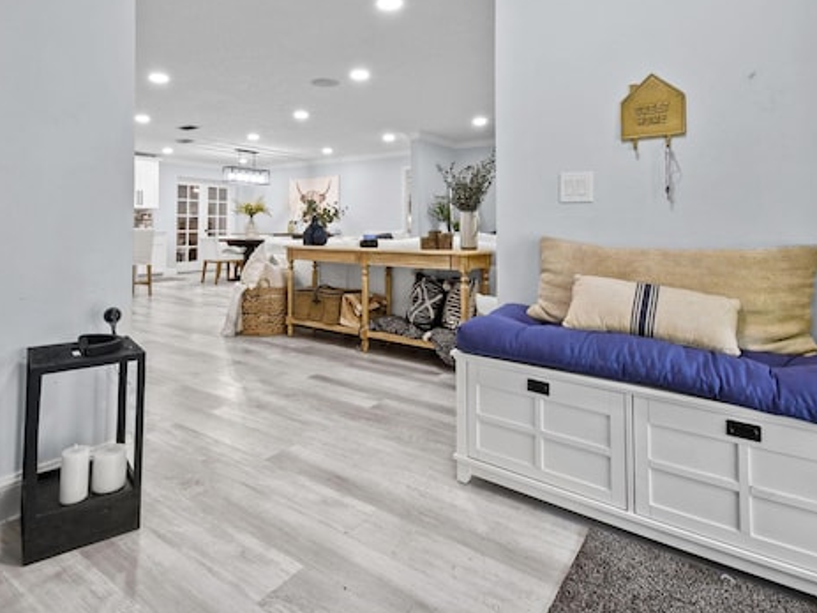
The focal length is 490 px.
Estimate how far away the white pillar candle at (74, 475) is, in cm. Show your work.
Opposite edges: (76, 445), (73, 505)
Physical size ≈ 18.5 cm
Size in the image = √((76 - 73)² + (505 - 445)²) = 60 px
Depth = focal length × physical size / size in the image = 490 × 18.5 / 60 = 151.1 cm
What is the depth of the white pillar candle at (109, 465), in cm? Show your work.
Opposite edges: (109, 442), (109, 493)
Physical size ≈ 16.5 cm
Size in the image = 493 - 442 = 51 px
Depth = focal length × physical size / size in the image = 490 × 16.5 / 51 = 158.5 cm
